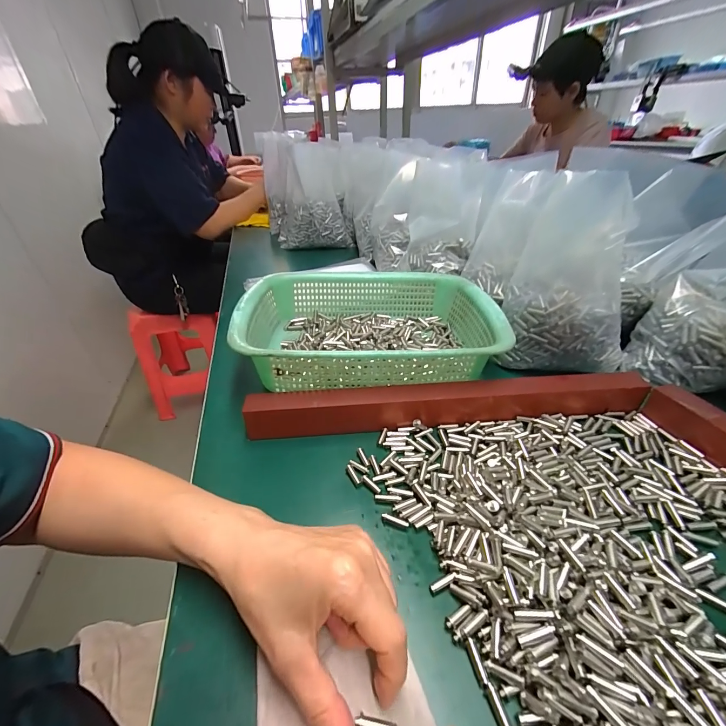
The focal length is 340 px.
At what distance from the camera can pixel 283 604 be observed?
0.568ft

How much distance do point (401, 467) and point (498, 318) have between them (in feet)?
0.65

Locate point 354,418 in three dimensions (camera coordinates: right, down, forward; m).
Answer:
(-0.009, 0.054, 0.328)

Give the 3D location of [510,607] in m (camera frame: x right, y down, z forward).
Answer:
(0.086, 0.142, 0.198)

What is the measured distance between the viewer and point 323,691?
0.531 feet

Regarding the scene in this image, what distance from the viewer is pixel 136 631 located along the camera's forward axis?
1.208 ft

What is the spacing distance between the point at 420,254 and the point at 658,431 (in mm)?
379

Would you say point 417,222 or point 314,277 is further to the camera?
point 417,222

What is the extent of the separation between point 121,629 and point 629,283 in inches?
27.29

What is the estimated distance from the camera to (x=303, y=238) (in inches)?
32.44

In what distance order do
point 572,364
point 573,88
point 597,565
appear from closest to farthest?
point 597,565, point 572,364, point 573,88

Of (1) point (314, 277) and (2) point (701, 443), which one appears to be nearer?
(2) point (701, 443)

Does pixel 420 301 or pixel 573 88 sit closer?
pixel 420 301

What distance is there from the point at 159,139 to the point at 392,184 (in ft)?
2.30

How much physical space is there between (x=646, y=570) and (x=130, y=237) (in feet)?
4.51

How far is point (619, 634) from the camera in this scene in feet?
0.60

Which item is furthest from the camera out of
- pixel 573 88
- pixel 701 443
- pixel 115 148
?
pixel 573 88

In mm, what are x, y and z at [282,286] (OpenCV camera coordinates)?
(-114, -109, 482)

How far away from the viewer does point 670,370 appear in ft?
1.21

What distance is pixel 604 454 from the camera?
0.31 metres

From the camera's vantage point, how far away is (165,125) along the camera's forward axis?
2.876ft

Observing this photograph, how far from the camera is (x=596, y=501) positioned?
10.39 inches

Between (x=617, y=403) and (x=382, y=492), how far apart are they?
264mm
